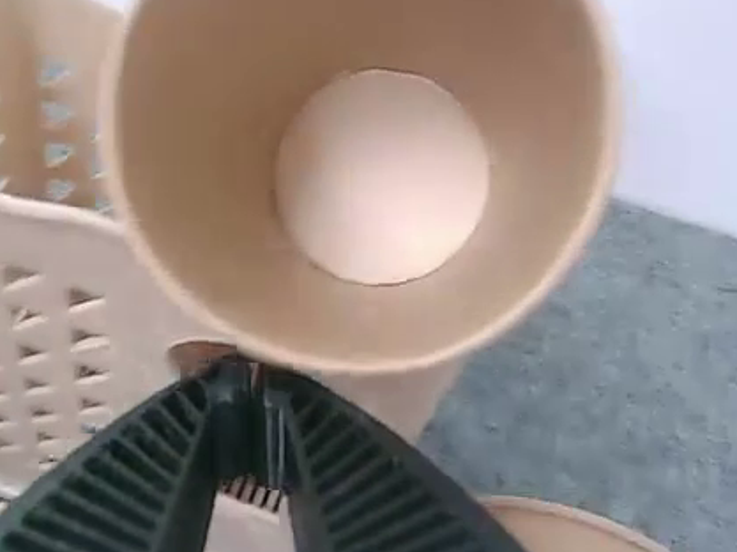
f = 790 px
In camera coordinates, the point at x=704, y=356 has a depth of 36.5 cm.
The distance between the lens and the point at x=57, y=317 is 19.2 cm.
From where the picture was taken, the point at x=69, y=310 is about 18.8 cm away.
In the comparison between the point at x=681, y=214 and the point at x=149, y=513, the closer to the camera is the point at x=149, y=513.
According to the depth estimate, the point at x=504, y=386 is 32.9 cm from the camera.
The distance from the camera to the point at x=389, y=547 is 9.2 cm.
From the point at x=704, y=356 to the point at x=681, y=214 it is 10.0 cm.
